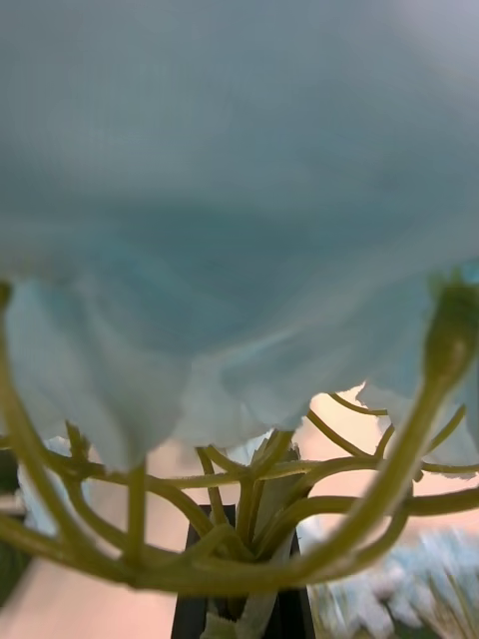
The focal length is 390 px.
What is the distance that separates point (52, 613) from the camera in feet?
1.293

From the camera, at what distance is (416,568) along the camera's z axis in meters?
0.388

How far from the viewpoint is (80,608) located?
0.394 meters

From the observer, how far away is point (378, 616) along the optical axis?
0.366 m

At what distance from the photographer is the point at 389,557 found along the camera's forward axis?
397 millimetres

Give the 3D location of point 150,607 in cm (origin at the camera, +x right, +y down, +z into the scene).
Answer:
(-8.4, 28.8, 38.9)

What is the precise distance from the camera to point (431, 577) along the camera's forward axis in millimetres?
382

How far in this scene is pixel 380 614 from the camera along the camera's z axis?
0.368m

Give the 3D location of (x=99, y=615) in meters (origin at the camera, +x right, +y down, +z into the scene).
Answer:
(-0.135, 0.296, 0.389)

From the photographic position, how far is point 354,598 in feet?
1.241

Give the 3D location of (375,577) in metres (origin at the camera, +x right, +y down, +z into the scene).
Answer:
(0.141, 0.256, 0.387)

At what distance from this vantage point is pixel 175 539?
0.431 metres
